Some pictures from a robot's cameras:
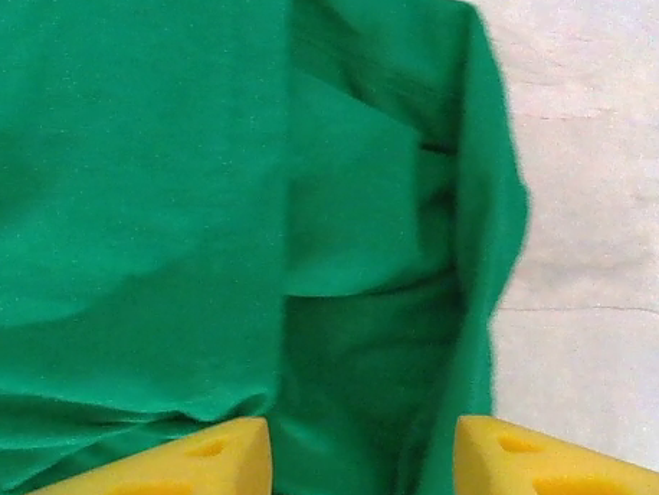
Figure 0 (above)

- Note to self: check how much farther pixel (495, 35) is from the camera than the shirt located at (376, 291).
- 3.5 cm farther.
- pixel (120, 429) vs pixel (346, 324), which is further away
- Pixel (346, 324) is further away.
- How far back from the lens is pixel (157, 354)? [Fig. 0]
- Looks like 14.5 cm.
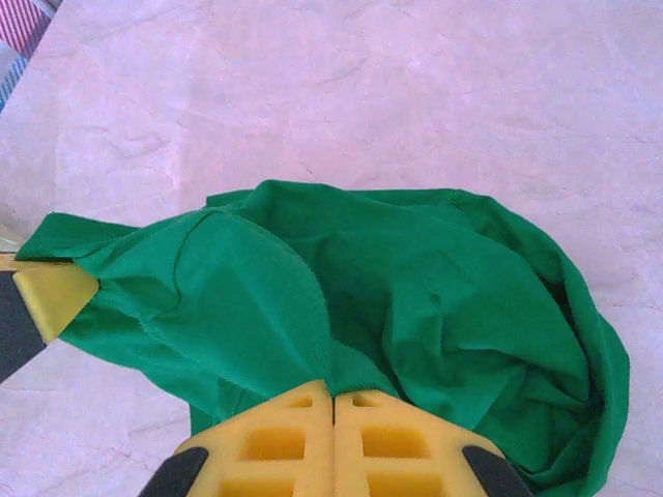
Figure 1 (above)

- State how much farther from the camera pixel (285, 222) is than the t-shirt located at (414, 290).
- About 5.5 cm further away.
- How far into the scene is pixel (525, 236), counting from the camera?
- That's 29.6 cm.
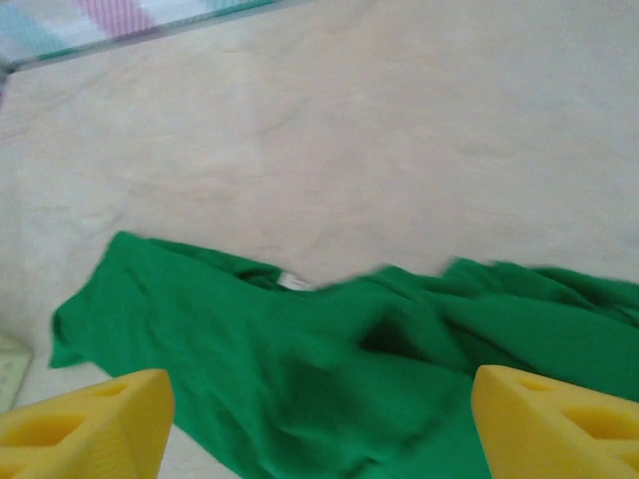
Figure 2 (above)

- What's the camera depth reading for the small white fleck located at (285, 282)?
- 32.8 cm from the camera.
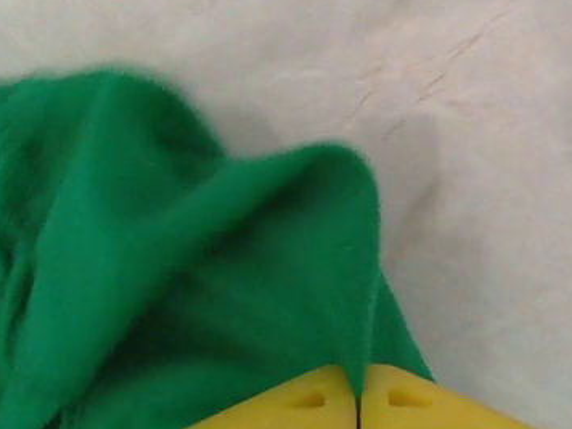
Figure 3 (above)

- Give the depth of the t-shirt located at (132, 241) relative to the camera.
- Roughly 14.4 cm from the viewpoint.
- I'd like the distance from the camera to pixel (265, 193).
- Close to 14.8 cm.
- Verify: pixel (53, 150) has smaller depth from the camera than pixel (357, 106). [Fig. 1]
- No
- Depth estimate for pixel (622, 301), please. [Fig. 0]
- About 21.3 cm.
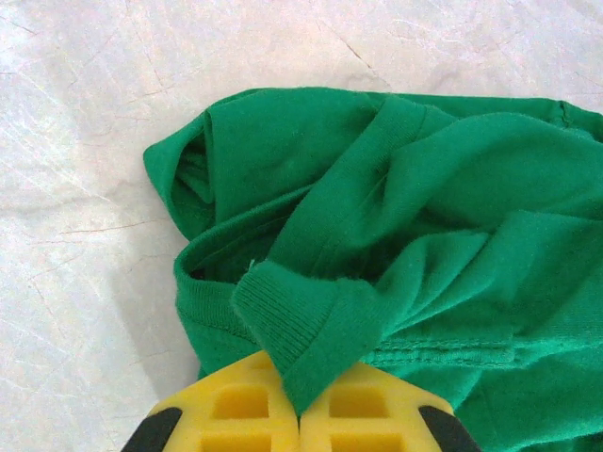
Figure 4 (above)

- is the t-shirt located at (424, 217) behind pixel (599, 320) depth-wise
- Yes
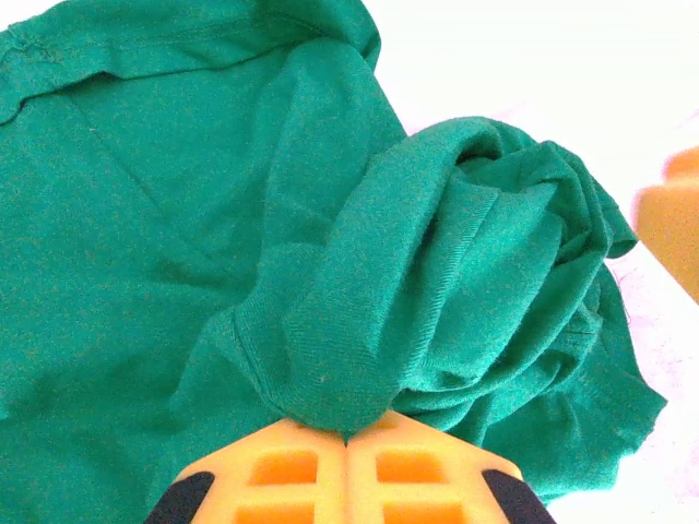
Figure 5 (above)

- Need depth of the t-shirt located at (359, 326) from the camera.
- Roughly 8.3 cm.
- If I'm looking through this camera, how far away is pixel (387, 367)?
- Somewhere near 8.2 cm.
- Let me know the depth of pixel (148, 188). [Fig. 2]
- Approximately 43.4 cm.
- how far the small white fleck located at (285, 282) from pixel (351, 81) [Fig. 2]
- My estimate is 19.8 cm.
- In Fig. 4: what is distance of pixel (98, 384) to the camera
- I'd say 14.8 cm.
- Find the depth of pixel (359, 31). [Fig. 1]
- 44.0 cm or so.
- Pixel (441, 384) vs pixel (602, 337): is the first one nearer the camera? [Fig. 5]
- Yes
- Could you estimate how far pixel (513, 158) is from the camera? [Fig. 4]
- Depth: 14.9 cm.
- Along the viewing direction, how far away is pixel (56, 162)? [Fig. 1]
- Depth: 51.6 cm.
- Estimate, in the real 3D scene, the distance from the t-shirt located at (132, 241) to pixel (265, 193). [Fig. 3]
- 3.1 cm or so.
